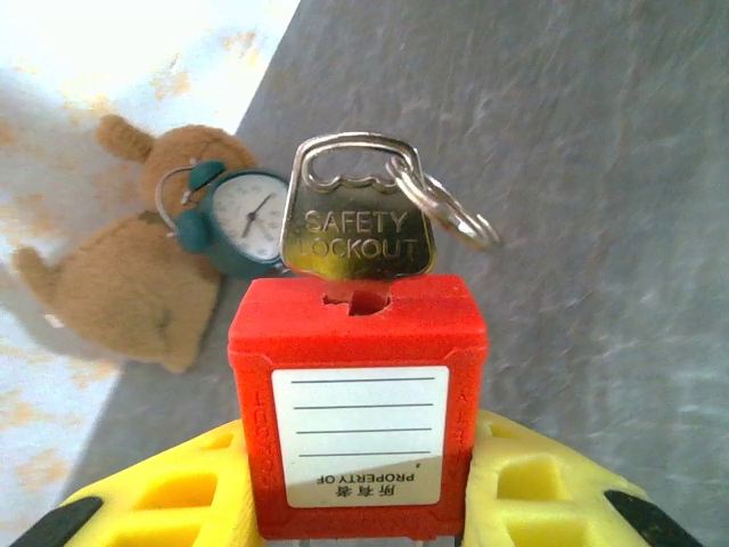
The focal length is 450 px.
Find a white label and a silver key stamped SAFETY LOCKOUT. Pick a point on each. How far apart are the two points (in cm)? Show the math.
White label: at (360, 430), depth ≈ 7.1 cm
Silver key stamped SAFETY LOCKOUT: at (353, 228), depth ≈ 6.7 cm
Difference in the image plane ≈ 3.2 cm
Depth difference = 7.1 − 6.7 = 0.4 cm
Total distance = √(difference in the image plane² + depth difference²) = √(3.2² + 0.4²) = 3.2 cm
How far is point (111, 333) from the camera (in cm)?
38.3
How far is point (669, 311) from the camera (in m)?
0.19
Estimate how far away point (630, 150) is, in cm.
22.5
